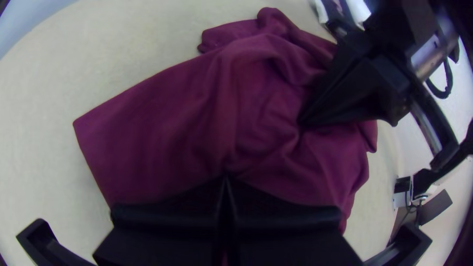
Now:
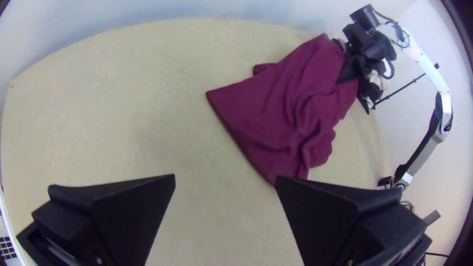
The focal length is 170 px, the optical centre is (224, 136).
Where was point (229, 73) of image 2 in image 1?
[94, 86]
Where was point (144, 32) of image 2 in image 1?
out of view
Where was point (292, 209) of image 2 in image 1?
on the gripper
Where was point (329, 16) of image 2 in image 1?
out of view
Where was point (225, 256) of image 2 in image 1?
out of view
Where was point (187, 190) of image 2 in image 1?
out of view
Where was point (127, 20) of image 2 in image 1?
out of view
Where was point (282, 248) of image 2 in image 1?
out of view
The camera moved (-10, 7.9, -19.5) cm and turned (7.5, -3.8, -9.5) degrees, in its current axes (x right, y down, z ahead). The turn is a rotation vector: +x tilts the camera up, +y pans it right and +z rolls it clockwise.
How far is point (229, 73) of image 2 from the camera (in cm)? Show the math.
In image 1: (94, 86)
Lens distortion: too large to triangulate
Estimated depth: about 30.8 cm
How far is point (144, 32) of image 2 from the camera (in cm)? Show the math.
In image 1: out of view, so can't triangulate
Estimated depth: about 27.6 cm
